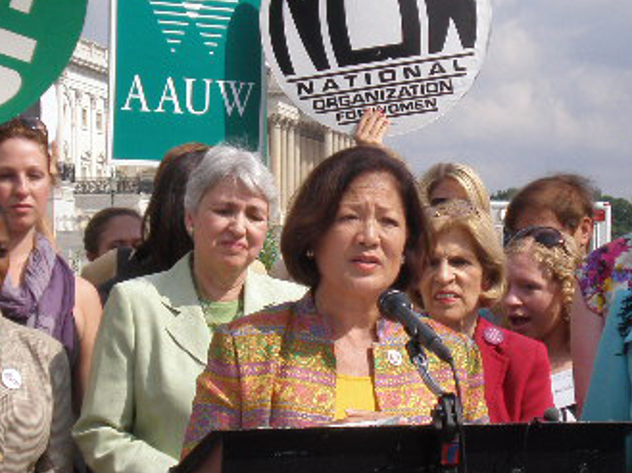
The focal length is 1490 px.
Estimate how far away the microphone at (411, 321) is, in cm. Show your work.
Opposite edges: (384, 293), (451, 362)
Actual span across the view: about 19.5 cm
Span in pixels = sqrt((451 - 384)^2 + (362 - 293)^2) = 96 px
Distance = focal length * actual span / span in pixels = 1490 * 19.5 / 96 = 302.7 cm
